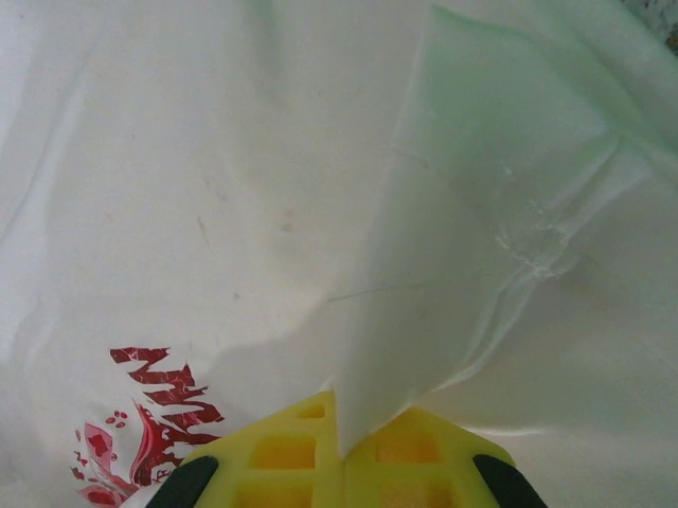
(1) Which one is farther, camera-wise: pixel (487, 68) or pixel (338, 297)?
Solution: The farther one is pixel (338, 297).
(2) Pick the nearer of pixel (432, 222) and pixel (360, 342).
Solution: That's pixel (432, 222).
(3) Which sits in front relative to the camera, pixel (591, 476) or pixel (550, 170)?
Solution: I'd say pixel (550, 170).
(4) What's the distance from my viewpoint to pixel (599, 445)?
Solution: I'd estimate 4.0in.
